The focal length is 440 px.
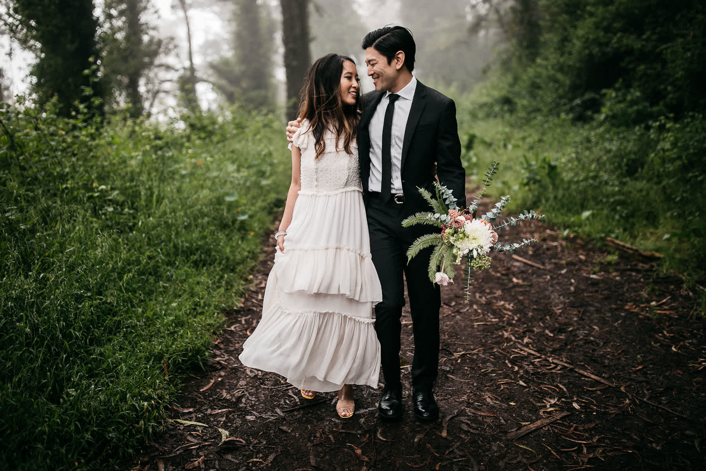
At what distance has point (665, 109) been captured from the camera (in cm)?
739

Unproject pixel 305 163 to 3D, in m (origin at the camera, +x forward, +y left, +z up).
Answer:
(2.86, 0.31, 0.47)

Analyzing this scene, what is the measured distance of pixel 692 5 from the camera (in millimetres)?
7625

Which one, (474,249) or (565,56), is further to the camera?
(565,56)

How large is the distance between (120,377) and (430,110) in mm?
2610

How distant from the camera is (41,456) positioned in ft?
7.22

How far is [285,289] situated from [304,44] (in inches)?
359

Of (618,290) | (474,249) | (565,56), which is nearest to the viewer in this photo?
(474,249)

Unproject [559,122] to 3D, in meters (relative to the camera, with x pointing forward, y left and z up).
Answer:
(10.13, -4.79, 2.62)

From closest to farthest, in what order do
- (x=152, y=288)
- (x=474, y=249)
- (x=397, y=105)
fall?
(x=474, y=249), (x=397, y=105), (x=152, y=288)

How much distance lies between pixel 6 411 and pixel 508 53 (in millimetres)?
17419

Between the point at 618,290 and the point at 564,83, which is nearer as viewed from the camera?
the point at 618,290

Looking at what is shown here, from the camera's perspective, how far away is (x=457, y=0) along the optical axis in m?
41.9

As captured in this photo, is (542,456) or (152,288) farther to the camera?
(152,288)

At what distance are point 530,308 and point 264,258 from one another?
3173 millimetres

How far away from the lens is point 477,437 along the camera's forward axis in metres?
2.74

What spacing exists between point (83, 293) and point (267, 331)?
162 cm

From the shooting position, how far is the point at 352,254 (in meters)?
2.72

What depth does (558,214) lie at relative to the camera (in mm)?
6445

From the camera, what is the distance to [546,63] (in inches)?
456

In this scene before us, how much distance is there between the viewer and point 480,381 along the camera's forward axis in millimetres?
3367

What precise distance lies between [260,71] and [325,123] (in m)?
23.8

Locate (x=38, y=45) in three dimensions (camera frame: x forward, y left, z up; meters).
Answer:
(7.62, 5.49, 3.31)
